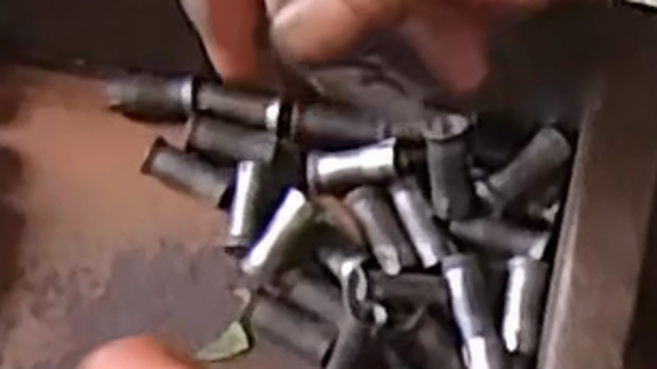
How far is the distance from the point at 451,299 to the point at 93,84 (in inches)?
4.61

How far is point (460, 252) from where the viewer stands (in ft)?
1.171

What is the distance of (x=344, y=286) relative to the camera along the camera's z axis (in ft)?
1.154

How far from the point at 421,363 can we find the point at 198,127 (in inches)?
3.44

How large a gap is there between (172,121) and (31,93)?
43 millimetres

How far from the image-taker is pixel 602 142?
0.314 m

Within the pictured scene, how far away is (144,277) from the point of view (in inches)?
14.54

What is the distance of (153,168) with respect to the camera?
0.371 m

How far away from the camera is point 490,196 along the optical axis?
0.353m

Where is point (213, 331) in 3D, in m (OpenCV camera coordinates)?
(-0.030, 0.039, 0.362)

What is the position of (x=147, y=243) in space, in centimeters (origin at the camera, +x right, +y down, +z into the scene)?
(-4.9, 1.6, 37.3)

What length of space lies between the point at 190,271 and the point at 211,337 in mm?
19

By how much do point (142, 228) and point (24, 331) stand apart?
0.042m

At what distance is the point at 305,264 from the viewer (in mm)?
358

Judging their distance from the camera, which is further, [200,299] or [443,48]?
[200,299]

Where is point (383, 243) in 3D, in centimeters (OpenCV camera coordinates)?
(1.4, 1.5, 35.6)

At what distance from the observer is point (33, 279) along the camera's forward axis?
0.371m

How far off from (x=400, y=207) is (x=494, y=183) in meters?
0.025

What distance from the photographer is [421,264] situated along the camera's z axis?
35.6cm
